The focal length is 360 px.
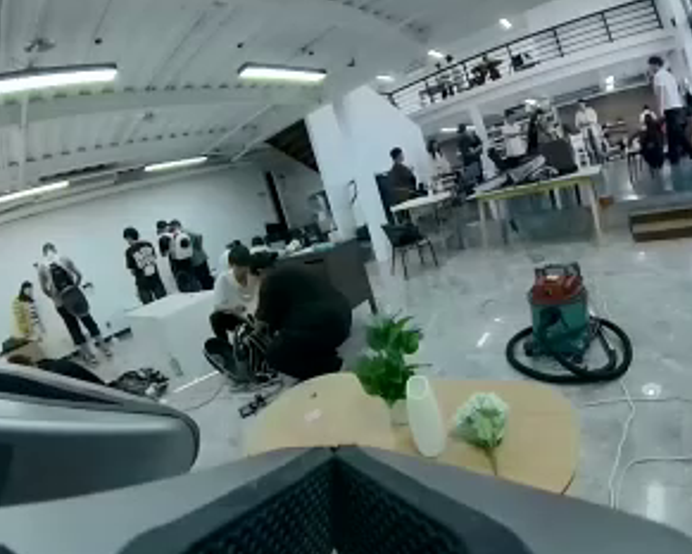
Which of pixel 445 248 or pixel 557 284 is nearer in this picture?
pixel 557 284

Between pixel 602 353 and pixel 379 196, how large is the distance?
428.1 cm

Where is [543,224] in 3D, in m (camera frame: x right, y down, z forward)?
(2.272, -0.599, 3.840)

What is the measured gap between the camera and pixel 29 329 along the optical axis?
14.643ft

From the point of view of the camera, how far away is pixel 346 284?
2.919m

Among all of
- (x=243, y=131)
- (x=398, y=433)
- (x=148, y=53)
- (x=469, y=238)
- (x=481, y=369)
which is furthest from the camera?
(x=243, y=131)

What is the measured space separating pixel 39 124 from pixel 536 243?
5714mm

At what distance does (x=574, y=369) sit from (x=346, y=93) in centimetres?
497.7

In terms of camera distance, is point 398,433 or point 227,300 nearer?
point 398,433

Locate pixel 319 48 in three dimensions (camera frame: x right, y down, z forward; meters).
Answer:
(-0.300, -2.656, 3.775)

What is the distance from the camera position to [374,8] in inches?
122.70

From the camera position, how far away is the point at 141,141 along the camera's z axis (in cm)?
484.9

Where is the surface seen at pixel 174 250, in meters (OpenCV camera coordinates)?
(-2.761, -0.419, 5.487)

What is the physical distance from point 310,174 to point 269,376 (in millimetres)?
4605

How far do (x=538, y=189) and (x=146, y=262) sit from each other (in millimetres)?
5183

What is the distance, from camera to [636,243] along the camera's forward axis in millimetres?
2842

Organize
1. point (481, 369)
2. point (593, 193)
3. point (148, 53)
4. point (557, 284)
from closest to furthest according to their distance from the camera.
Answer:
point (557, 284)
point (481, 369)
point (148, 53)
point (593, 193)

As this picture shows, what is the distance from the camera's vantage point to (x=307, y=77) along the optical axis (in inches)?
146.95

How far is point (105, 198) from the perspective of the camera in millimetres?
5179

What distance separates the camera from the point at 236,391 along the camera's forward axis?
8.415ft

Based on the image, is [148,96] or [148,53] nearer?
[148,53]

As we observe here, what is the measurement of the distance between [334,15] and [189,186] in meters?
4.193

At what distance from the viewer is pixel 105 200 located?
5.178m
